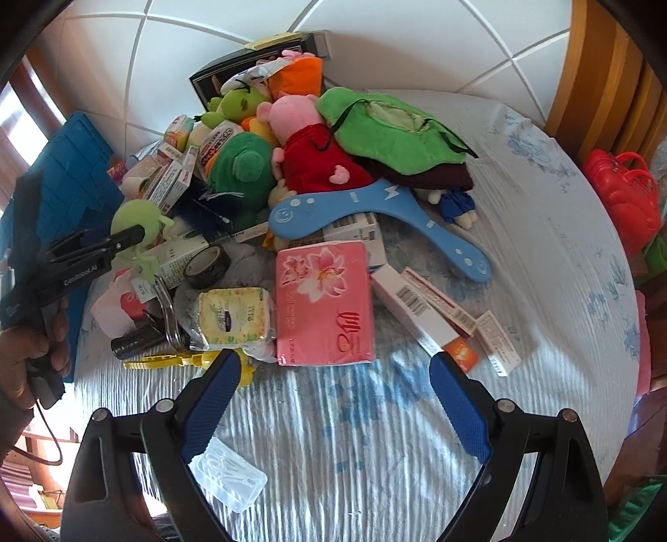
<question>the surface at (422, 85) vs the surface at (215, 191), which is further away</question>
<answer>the surface at (422, 85)</answer>
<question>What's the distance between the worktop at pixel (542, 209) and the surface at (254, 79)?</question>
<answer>50.4 cm</answer>
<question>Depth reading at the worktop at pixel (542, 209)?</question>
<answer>29.8 cm</answer>
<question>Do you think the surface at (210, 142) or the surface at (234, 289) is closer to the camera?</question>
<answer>the surface at (234, 289)</answer>
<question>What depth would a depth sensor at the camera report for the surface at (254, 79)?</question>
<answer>29.6 cm</answer>
